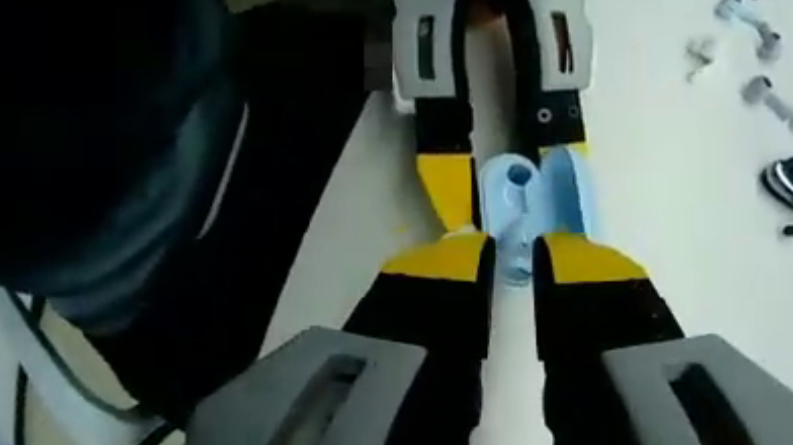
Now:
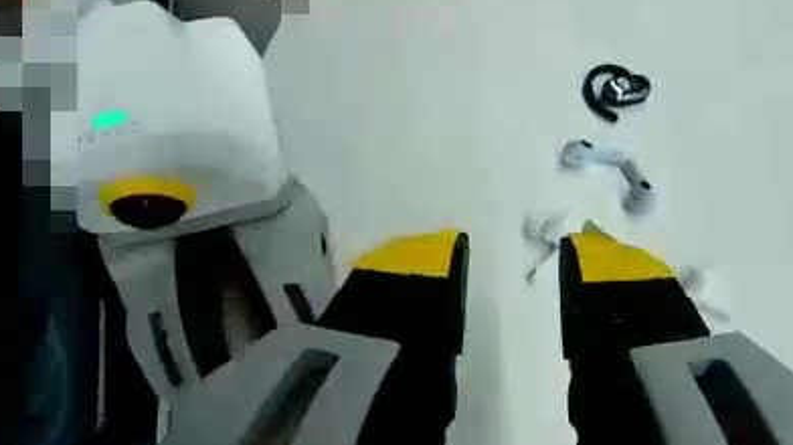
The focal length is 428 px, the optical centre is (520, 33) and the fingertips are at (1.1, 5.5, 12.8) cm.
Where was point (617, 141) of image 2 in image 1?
[756, 9]
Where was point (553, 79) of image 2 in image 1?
out of view
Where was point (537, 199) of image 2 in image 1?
[697, 30]
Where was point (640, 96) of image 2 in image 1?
out of view
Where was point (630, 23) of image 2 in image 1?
out of view
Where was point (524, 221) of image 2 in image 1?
[688, 42]
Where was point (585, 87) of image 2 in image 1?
out of view
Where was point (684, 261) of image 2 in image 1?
out of view
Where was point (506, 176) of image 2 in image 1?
[674, 14]
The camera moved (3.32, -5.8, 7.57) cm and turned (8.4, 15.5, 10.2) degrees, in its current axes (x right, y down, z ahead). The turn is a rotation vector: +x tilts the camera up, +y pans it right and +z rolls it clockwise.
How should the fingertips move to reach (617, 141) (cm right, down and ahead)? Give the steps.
In image 1: (756, 9)
Lens distortion: too large to triangulate
Depth by eye ≈ 23.5 cm
Right of the camera ≈ 5.5 cm
Down from the camera ≈ 6.2 cm
From the fingertips = (right, down, depth) − fingertips = (5.5, 6.2, 23.5) − (1.1, 5.5, 12.8) = (4.4, 0.7, 10.7) cm
Between the fingers? no
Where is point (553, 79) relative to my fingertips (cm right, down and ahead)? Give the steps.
In image 1: out of view, so can't triangulate
Depth by eye ≈ 27.1 cm
Right of the camera = (x − centre x) × depth ÷ focal length = (553 − 520) × 27.1 ÷ 428 = 2.1 cm
Down from the camera = (y − centre y) × depth ÷ focal length = (79 − 33) × 27.1 ÷ 428 = 2.9 cm
From the fingertips = (right, down, depth) − fingertips = (2.1, 2.9, 27.1) − (1.1, 5.5, 12.8) = (1.0, -2.6, 14.3) cm
Between the fingers? no
